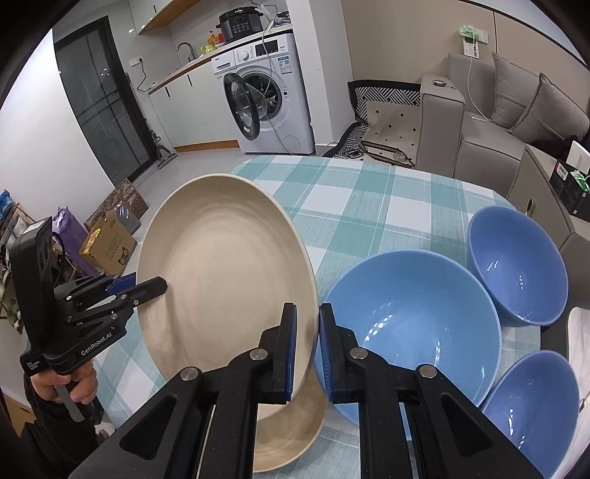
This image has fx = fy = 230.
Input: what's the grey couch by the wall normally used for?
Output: sitting or lounging
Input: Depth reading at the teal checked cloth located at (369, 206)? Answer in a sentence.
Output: Its depth is about 14.6 inches.
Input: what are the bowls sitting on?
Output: They're on a table covered with a teal and white checked cloth.
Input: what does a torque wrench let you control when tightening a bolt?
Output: how much torque is applied
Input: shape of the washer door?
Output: round
